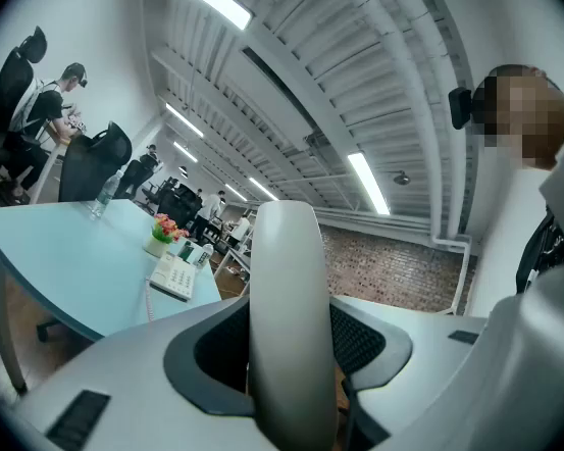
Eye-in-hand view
I'm trying to tell which is farther from the camera, the surface at column 310, row 197 or the surface at column 377, row 153. -> the surface at column 310, row 197
I'm trying to tell which is farther from the camera, the surface at column 265, row 304 or the surface at column 394, row 167. -> the surface at column 394, row 167
I'm trying to tell which is farther from the camera, the surface at column 337, row 172 or the surface at column 355, row 124. -> the surface at column 337, row 172
distance from camera to the surface at column 429, row 220? -> around 1.78 meters
